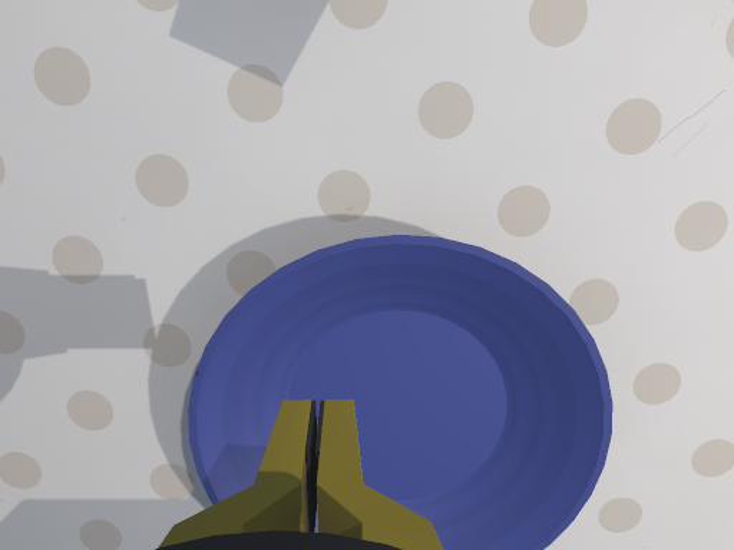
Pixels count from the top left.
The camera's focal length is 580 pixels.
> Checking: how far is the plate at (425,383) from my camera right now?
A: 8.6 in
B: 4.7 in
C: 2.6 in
A
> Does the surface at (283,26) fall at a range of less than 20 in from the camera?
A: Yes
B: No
A
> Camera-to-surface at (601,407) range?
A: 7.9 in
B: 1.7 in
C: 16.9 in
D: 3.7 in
A
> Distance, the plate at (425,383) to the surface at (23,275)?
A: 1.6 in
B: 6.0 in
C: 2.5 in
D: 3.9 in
B
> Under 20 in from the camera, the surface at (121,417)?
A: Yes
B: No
A
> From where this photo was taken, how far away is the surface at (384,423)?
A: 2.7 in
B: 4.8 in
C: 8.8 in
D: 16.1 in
C
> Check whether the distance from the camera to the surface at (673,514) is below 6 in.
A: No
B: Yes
A
